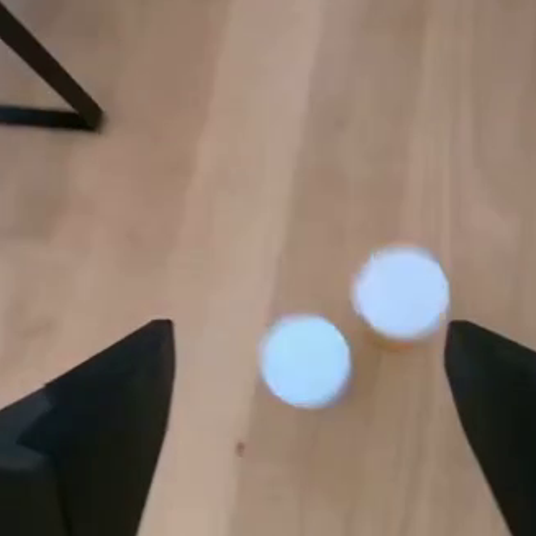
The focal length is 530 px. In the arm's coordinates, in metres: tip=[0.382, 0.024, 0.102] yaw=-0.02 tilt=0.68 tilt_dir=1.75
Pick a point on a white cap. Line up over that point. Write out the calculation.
White cap: at (305, 343)
Where the gripper would land: (320, 373)
Offset right in the picture ≈ -0.004 m
Offset up in the picture ≈ 0.009 m
Picture right, in the arm's axes = (cos(yaw), sin(yaw)) = (cos(-0.02), sin(-0.02)) = (1.000, -0.020)
Picture up, in the arm's axes = (-sin(yaw), cos(yaw)) = (0.020, 1.000)
Move = offset right · picture right + offset up · picture up = -0.004 · (1.000, -0.020) + 0.009 · (0.020, 1.000) = (-0.004, 0.009) m
Target = tip + move = (0.382, 0.024) + (-0.004, 0.009) = (0.378, 0.033) m
Distance to move = √((-0.004)² + 0.009²) = 0.010 m
Lined up before the move (within 0.02 m)? 0.010 < 0.02, so yes
